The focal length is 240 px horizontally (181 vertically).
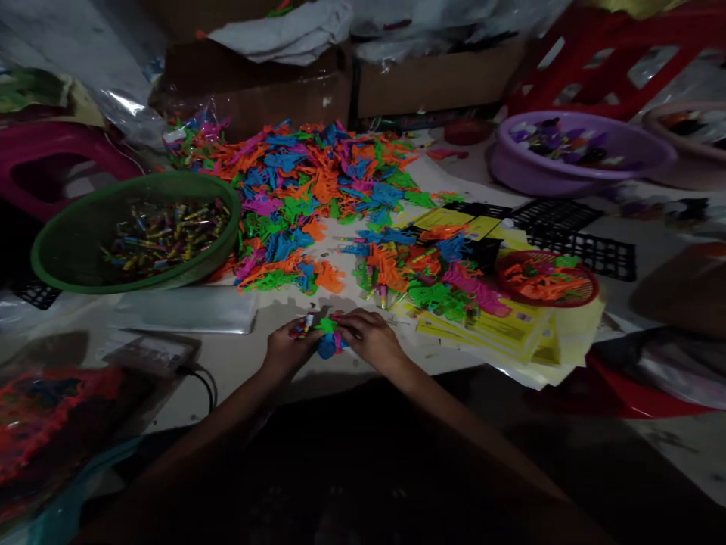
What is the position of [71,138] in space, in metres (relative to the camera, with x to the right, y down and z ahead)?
(-0.628, -0.389, 0.403)

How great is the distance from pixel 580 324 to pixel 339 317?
0.394 metres

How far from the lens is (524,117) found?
67.2cm

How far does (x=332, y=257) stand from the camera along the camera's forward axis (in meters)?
0.510

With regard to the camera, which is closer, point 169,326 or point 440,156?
point 169,326

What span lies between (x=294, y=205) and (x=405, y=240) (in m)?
0.250

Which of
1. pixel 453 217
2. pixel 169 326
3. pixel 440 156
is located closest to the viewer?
pixel 169 326

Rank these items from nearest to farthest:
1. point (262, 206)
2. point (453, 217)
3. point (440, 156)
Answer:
1. point (262, 206)
2. point (453, 217)
3. point (440, 156)

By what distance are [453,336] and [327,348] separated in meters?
0.211

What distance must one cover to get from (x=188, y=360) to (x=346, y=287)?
12.66 inches

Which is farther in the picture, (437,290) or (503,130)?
(503,130)

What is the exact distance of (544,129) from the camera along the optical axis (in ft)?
2.310

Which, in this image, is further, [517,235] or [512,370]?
[517,235]

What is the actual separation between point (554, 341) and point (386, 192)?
485 mm

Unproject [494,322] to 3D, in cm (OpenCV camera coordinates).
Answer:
(21.3, 11.0, 45.4)

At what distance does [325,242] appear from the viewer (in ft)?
1.743

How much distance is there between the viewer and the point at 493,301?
469 millimetres

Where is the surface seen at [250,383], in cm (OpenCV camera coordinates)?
(-14.9, 19.5, 29.5)

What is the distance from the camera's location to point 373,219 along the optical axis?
57.7cm

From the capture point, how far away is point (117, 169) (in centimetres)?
45.2

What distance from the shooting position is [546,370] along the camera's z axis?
0.425 metres

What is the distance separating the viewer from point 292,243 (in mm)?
463

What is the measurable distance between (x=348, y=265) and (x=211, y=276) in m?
0.285
